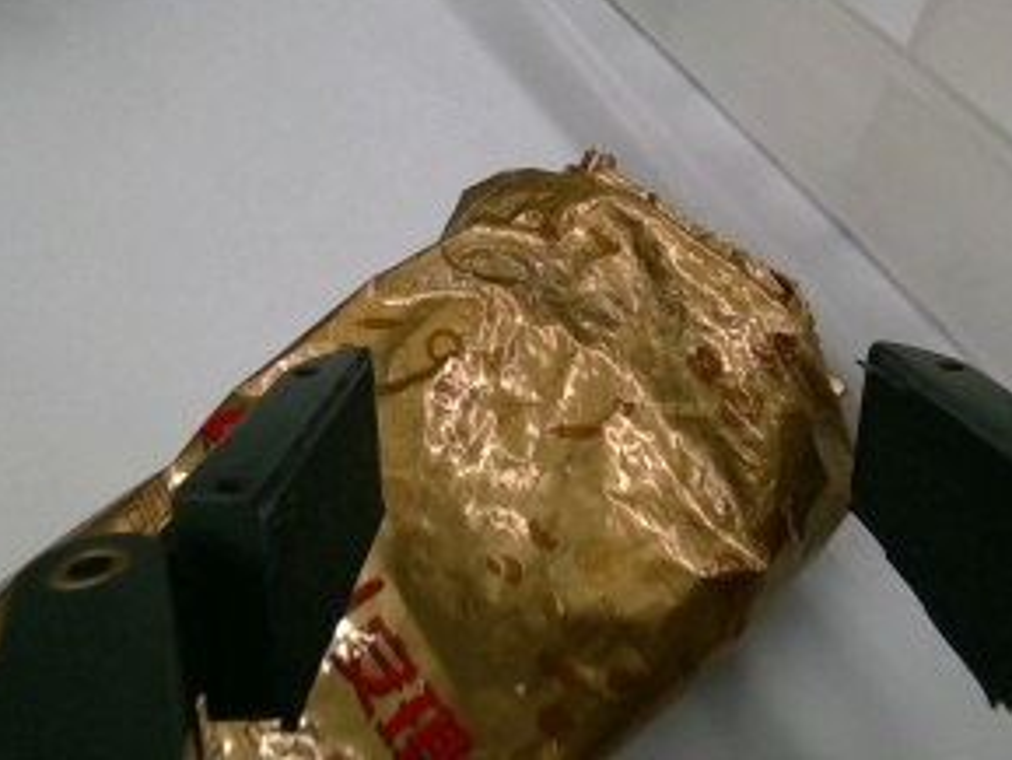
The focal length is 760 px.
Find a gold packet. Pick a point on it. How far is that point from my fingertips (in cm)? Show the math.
Where the fingertips would meet: at (615, 384), depth: about 11.2 cm
Gold packet: at (614, 446), depth: about 10.8 cm
Forward = object depth - fingertip depth = 10.8 - 11.2 = -0.4 cm
Right of the fingertips: about 0.0 cm
Down from the fingertips: about 0.9 cm
Straight-line distance = sqrt(forward^2 + right^2 + down^2) = sqrt((-0.4)^2 + 0.0^2 + 0.9^2) = 1.0 cm
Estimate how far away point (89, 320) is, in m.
0.170
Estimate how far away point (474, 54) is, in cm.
18.9
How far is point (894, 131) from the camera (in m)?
0.112
